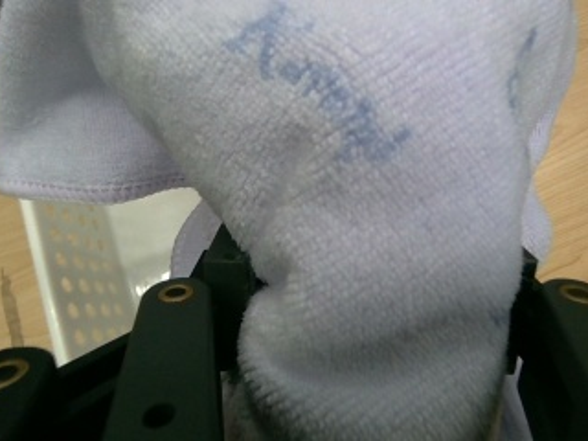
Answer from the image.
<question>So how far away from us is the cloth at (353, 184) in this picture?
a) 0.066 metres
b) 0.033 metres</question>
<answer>a) 0.066 metres</answer>
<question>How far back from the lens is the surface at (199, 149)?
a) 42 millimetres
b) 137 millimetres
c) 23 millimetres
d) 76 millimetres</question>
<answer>d) 76 millimetres</answer>
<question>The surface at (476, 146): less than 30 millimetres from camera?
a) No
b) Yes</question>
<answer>a) No</answer>
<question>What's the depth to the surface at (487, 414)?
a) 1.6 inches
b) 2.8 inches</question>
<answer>b) 2.8 inches</answer>
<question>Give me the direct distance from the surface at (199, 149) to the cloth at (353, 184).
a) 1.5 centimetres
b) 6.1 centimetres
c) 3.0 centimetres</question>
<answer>c) 3.0 centimetres</answer>
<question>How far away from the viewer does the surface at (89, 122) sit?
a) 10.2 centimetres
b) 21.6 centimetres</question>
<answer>a) 10.2 centimetres</answer>
